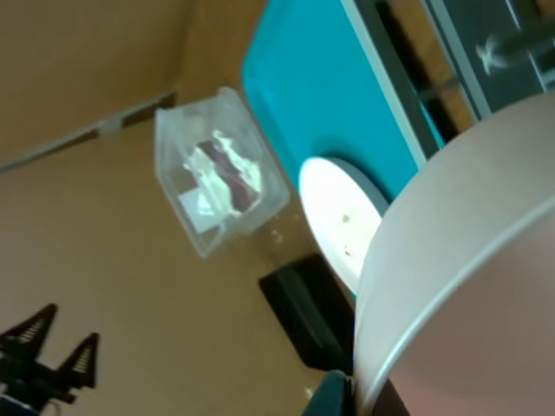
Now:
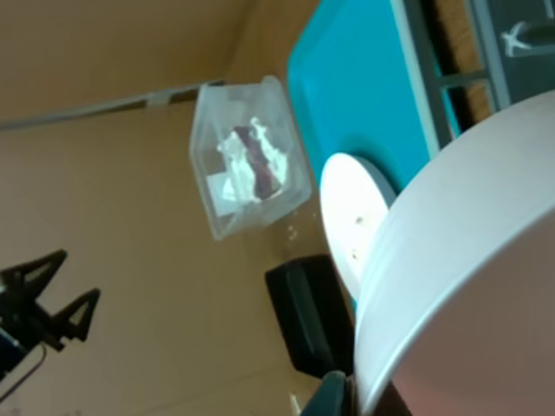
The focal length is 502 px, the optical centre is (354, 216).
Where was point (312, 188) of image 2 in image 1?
[290, 192]
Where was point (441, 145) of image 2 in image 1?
[427, 155]
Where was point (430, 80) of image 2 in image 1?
[405, 95]
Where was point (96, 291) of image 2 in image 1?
[94, 336]
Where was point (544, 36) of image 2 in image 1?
[516, 45]
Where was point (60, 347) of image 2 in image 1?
[71, 399]
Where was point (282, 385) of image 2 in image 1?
[296, 381]
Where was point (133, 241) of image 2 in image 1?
[117, 273]
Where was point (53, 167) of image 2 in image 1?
[17, 216]
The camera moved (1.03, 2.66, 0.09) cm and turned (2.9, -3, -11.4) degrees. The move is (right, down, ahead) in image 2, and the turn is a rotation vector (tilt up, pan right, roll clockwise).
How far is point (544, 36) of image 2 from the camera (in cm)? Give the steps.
In image 1: (516, 45)
Lens distortion: small
Without the rotation = (516, 45) rotated by (-2.9, 3, 11.4) degrees = (571, 108)
Shift in y = 108 − 36 = 72 px
Pixels from centre = 108 − 216 = -108 px
Depth = (focal length × move down − pixels from centre × move ahead) ÷ shift = (502 × 2.66 − (-108) × 0.09) ÷ 72 = (1335.32 − (-9.72)) ÷ 72 = 1345.04 ÷ 72 = 18.7 cm
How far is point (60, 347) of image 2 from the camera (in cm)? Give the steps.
In image 1: (71, 399)
Lens distortion: small
Without the rotation = (71, 399) rotated by (-2.9, 3, 11.4) degrees = (68, 366)
Shift in y = 366 − 347 = 19 px
Pixels from centre = 366 − 216 = 150 px
Depth = (focal length × move down − pixels from centre × move ahead) ÷ shift = (502 × 2.66 − 150 × 0.09) ÷ 19 = (1335.32 − 13.5) ÷ 19 = 1321.82 ÷ 19 = 69.6 cm
